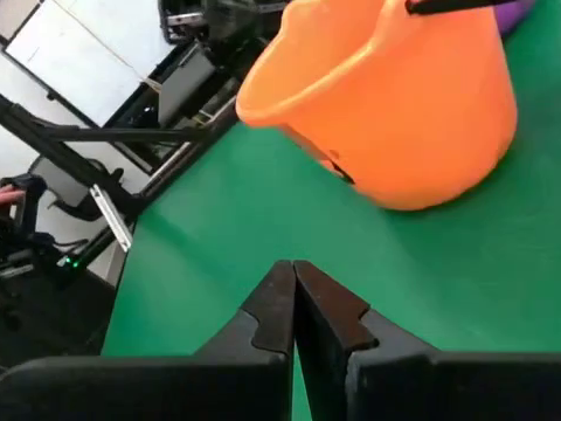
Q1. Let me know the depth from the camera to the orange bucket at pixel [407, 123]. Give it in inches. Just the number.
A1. 7.8

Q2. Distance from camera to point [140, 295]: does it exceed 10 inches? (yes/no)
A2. Yes.

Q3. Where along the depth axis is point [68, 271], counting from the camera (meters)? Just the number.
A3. 0.821

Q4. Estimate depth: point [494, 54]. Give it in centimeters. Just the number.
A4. 20.5

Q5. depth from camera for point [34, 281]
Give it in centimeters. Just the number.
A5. 79.5

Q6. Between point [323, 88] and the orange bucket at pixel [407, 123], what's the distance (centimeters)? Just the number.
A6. 5.2

